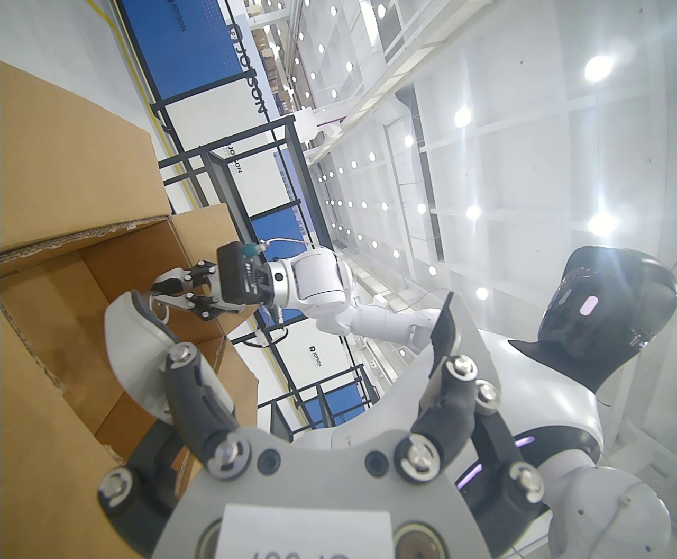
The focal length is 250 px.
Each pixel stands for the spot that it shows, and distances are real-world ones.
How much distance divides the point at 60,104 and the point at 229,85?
10.091ft

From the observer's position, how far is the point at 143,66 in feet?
7.50

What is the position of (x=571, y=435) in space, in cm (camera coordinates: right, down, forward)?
(35.2, 21.4, 32.8)

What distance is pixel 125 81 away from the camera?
79.46 inches

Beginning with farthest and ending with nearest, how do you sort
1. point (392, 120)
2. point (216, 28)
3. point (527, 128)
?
point (392, 120) → point (527, 128) → point (216, 28)

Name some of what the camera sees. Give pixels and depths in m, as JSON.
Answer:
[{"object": "box wall", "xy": [64, 212], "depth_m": 0.179}]

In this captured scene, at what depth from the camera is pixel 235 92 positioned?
99.45 inches

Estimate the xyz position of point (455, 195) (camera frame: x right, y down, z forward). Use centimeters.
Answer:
(270.1, -182.6, 511.7)

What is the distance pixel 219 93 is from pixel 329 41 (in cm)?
534.5

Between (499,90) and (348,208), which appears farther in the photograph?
(348,208)

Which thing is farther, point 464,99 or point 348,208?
point 348,208

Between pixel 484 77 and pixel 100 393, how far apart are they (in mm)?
5655

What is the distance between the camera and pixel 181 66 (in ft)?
7.72

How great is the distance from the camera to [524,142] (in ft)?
12.14

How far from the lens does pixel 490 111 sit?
393.5 centimetres

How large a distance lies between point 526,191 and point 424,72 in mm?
2944

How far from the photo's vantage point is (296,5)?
17.327 feet

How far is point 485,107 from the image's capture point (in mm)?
3969
